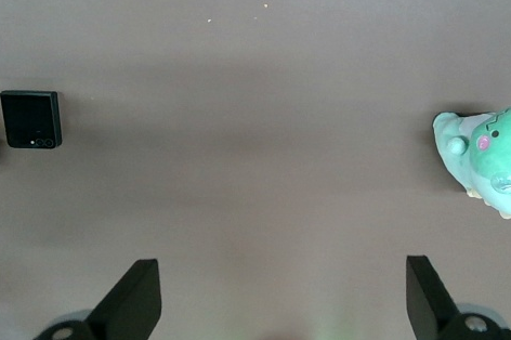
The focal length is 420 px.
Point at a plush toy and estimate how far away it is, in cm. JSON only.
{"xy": [507, 154], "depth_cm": 45.4}
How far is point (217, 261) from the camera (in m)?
0.67
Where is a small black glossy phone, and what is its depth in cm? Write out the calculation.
Pixel: (30, 110)
Endpoints: (28, 91), (33, 147)
Span in pixels = √((33 - 28)² + (147 - 91)²) = 56 px
Physical span ≈ 8.2 cm
Distance = focal length · physical span / span in pixels = 420 · 8.2 / 56 = 61.5 cm
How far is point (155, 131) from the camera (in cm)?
61.3
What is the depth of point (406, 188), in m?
0.64
